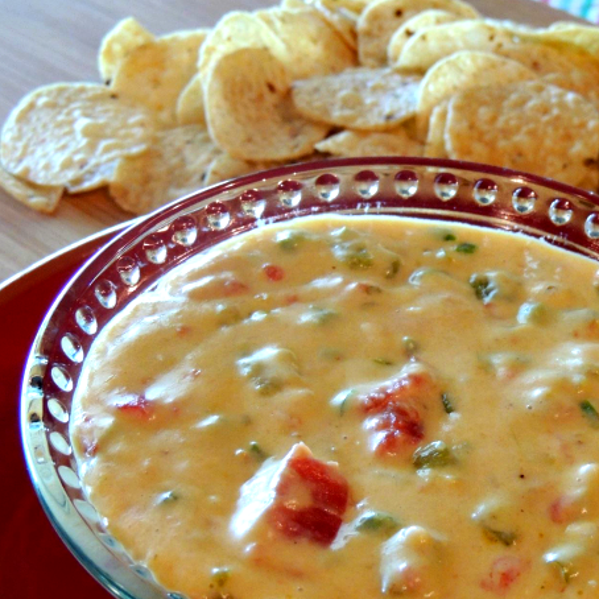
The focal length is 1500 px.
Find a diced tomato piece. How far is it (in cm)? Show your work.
Position in the image: (317, 494)
Endpoints: (304, 445), (313, 541)
Size in the image = √((313 − 304)² + (541 − 445)²) = 96 px
True size ≈ 1.7 cm
Distance = focal length × true size / size in the image = 1500 × 1.7 / 96 = 26.6 cm
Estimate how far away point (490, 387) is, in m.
0.29
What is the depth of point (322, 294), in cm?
31.4
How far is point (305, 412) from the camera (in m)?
0.28
